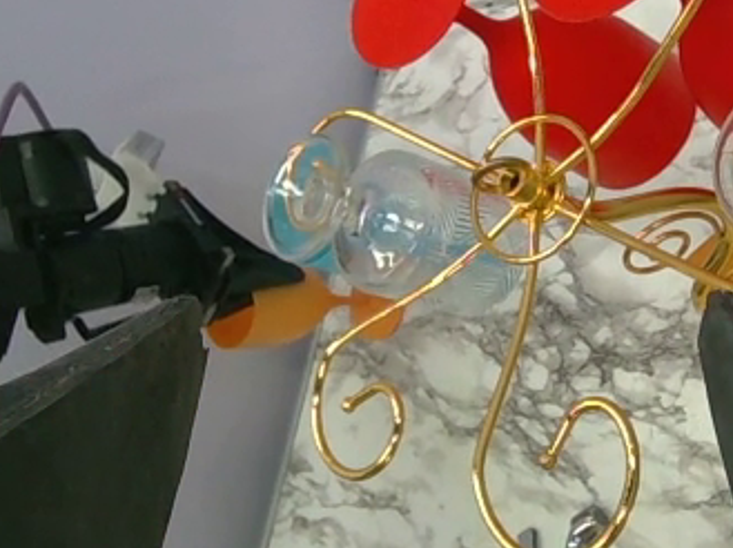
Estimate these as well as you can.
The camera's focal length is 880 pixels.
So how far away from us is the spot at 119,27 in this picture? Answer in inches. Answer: 32.6 in
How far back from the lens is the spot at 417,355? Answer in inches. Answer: 31.7 in
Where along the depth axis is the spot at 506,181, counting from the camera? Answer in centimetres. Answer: 30.7 cm
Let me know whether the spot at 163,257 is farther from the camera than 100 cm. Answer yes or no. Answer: no
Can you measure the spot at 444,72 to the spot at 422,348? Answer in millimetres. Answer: 281 mm
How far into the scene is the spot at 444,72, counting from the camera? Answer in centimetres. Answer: 87.3 cm
